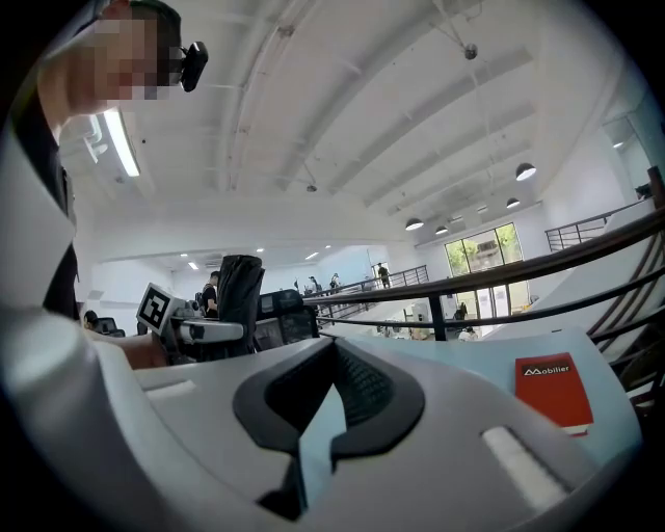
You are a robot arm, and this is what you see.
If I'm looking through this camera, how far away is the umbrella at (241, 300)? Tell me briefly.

In this image, the depth of the umbrella at (241, 300) is roughly 0.23 m.

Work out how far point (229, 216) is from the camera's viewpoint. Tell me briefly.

The distance between the lens and point (229, 216) is 3.12 m.

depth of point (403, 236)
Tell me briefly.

Point (403, 236) has a depth from the camera of 6.48 m.

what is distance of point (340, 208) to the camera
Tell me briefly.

Point (340, 208) lies at roughly 4.83 m from the camera.

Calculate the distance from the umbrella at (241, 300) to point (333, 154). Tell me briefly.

From the umbrella at (241, 300) to point (333, 154) it is 3.74 m.

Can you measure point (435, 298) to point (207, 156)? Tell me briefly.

The real-world distance between point (435, 298) and point (207, 156) is approximately 3.73 m.

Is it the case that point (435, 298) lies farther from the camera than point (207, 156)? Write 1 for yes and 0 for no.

0

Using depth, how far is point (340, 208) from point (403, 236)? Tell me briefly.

A straight line from point (340, 208) to point (403, 236) would be 3.34 m long.

